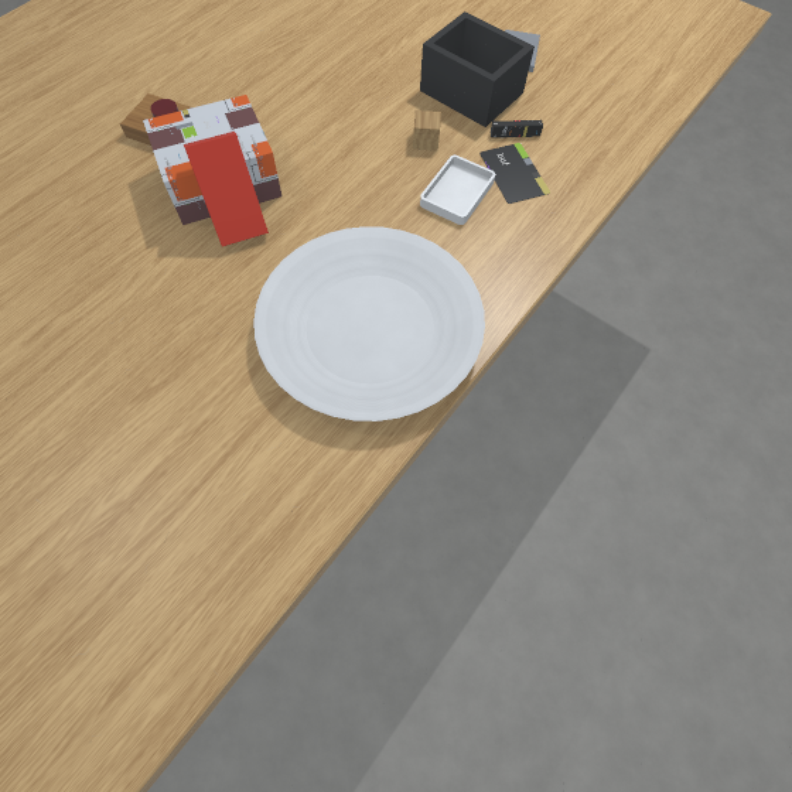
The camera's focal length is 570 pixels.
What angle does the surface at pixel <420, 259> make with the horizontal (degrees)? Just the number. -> 27
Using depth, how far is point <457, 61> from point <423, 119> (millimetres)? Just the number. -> 77
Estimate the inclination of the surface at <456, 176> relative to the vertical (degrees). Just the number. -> 89
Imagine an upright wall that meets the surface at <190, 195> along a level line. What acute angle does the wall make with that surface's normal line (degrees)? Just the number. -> 90
